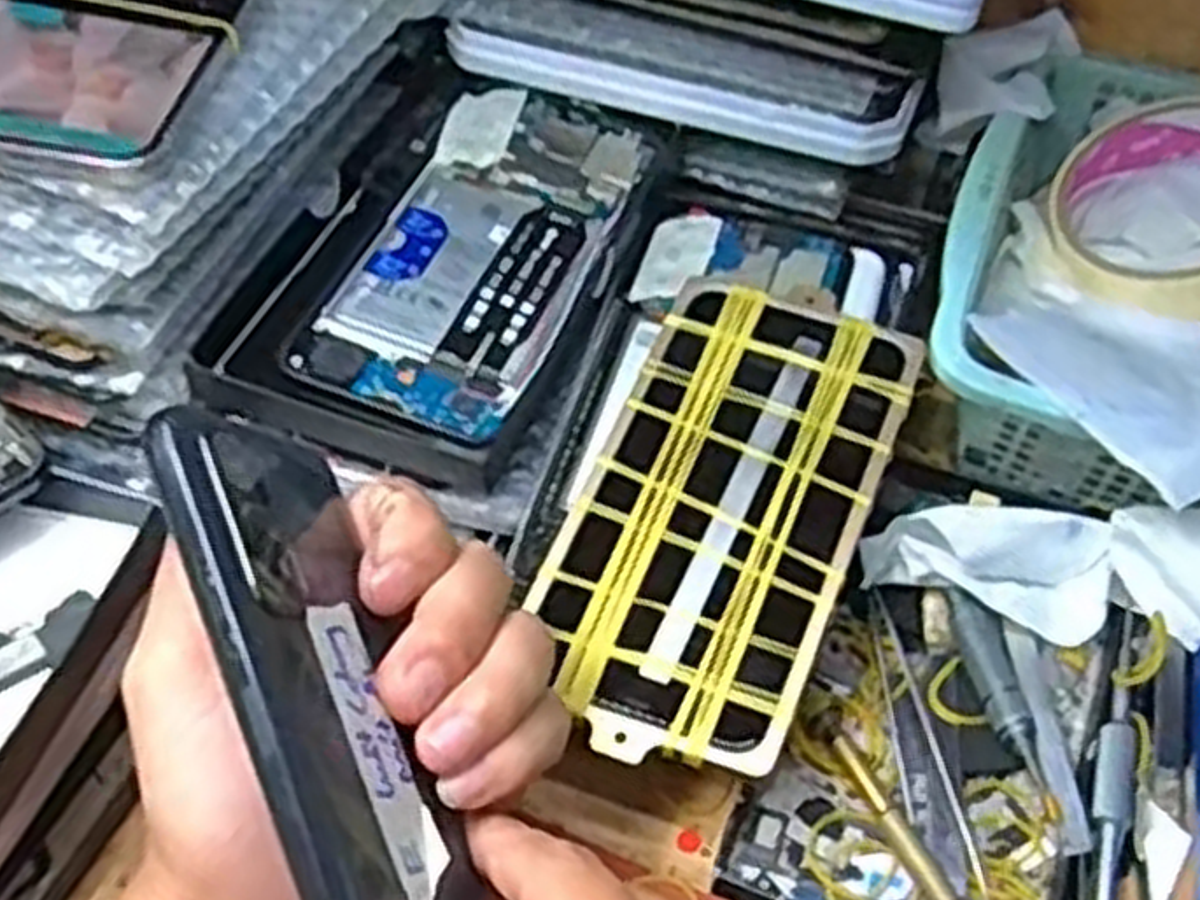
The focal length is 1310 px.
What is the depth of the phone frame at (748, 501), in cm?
40.6
